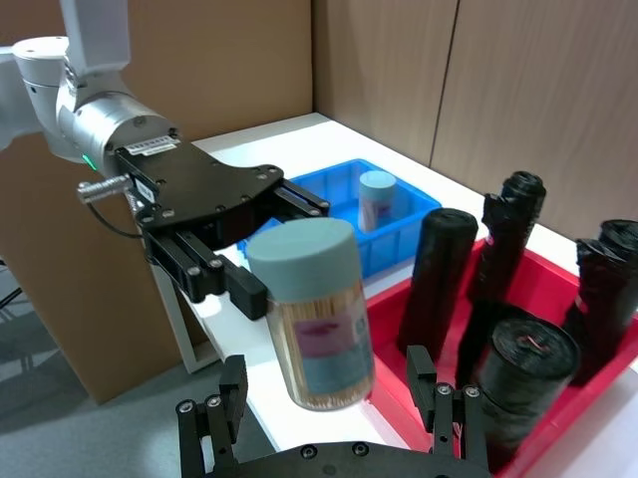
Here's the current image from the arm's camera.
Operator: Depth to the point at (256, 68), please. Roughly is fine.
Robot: Around 33 inches
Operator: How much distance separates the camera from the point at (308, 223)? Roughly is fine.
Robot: Around 7 inches
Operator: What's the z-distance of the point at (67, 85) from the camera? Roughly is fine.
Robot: Around 10 inches
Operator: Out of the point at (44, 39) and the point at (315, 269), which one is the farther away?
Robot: The point at (44, 39)
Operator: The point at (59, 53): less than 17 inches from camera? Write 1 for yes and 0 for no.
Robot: 1
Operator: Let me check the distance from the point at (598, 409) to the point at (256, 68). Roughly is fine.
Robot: Around 32 inches
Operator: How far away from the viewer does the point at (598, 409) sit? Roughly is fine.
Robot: Around 14 inches
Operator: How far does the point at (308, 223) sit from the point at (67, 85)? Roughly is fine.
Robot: Around 8 inches
